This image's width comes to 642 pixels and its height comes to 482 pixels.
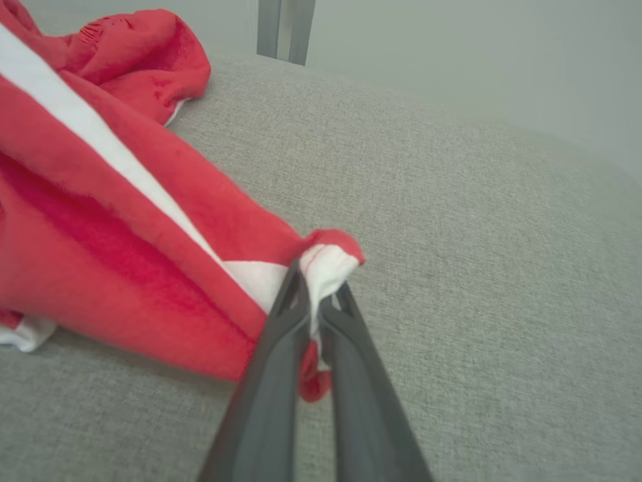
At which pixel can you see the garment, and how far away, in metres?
(61,221), 0.111 metres

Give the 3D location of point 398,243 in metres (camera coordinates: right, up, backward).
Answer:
(0.043, -0.001, -0.187)

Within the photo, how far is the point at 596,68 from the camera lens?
560 mm

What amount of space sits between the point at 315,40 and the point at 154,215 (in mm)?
596

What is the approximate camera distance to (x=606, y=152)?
26.10 inches

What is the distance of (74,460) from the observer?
0.102m

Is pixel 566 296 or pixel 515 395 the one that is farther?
pixel 566 296

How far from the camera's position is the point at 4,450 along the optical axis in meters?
0.099

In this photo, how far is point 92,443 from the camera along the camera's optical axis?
106mm

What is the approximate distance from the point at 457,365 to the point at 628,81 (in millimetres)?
706

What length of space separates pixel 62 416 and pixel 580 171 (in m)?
0.402

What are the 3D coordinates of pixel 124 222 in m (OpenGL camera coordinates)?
(-0.070, 0.007, -0.113)

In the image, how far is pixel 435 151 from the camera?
0.858 ft

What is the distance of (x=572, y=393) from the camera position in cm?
15.5

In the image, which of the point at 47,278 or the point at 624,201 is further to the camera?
the point at 624,201

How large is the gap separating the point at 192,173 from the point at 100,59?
0.415 ft

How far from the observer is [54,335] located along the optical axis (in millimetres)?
121

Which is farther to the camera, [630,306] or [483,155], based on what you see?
[483,155]
